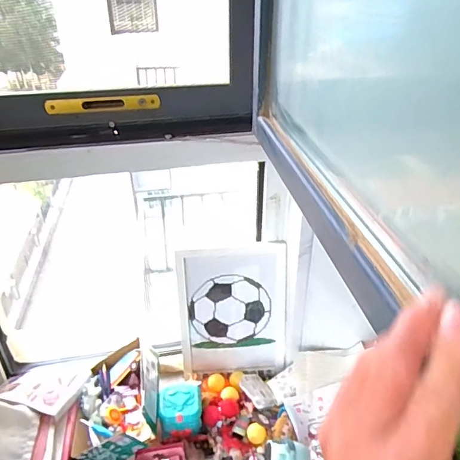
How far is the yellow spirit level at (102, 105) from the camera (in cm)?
75.7
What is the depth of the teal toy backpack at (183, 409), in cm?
86.2
